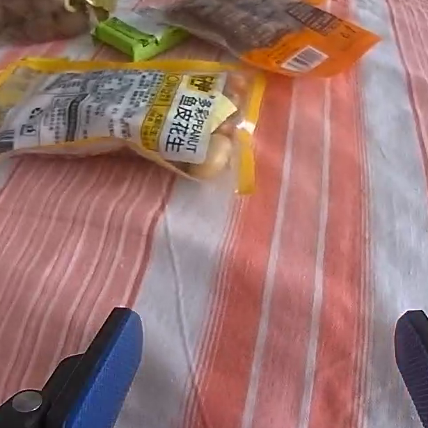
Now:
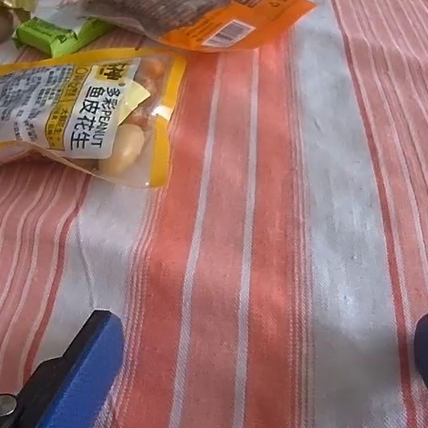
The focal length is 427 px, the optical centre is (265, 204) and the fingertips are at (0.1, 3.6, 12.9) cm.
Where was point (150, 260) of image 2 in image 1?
[236, 257]
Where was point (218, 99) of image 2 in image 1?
[294, 120]
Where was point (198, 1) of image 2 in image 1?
[276, 24]
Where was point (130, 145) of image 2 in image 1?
[221, 154]
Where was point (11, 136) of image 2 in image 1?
[105, 131]
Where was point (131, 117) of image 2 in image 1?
[221, 128]
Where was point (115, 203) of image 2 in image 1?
[201, 204]
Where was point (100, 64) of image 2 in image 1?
[190, 74]
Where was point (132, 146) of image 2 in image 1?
[223, 155]
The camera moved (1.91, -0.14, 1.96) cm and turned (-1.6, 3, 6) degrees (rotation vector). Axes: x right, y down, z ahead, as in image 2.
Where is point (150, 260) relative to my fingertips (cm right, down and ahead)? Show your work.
Same point in image 1: (236, 257)
Lens distortion: small
Without the rotation = (236, 257) rotated by (1.6, -3, -6) degrees = (219, 249)
Parallax in x = 219 - 150 = 69 px
Pixels from centre = 219 - 265 = -46 px
Depth = (focal length * move right - pixels from centre * move ahead) / parallax = (427 * 1.91 - (-46) * 1.96) / 69 = (815.57 - (-90.16)) / 69 = 905.73 / 69 = 13.1 cm
Right of the camera = (x - centre x) * depth / focal length = (150 - 265) * 13.1 / 427 = -3.5 cm
Down from the camera = (y - centre y) * depth / focal length = (260 - 204) * 13.1 / 427 = 1.7 cm
Offset = (right, down, depth) - fingertips = (-3.5, 1.7, 13.1) - (0.1, 3.6, 12.9) = (-3.6, -1.9, 0.2) cm
Would the fingertips close on that exact spot? maybe
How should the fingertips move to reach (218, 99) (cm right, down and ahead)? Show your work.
Same point in image 1: (294, 120)
Lens distortion: small
Without the rotation = (294, 120) rotated by (1.6, -3, -6) degrees = (262, 106)
Parallax in x = 262 - 218 = 44 px
Pixels from centre = 262 - 265 = -3 px
Depth = (focal length * move right - pixels from centre * move ahead) / parallax = (427 * 1.91 - (-3) * 1.96) / 44 = (815.57 - (-5.88)) / 44 = 821.45 / 44 = 18.7 cm
Right of the camera = (x - centre x) * depth / focal length = (218 - 265) * 18.7 / 427 = -2.1 cm
Down from the camera = (y - centre y) * depth / focal length = (99 - 204) * 18.7 / 427 = -4.6 cm
Offset = (right, down, depth) - fingertips = (-2.1, -4.6, 18.7) - (0.1, 3.6, 12.9) = (-2.2, -8.2, 5.8) cm
Would the fingertips close on that exact spot? no
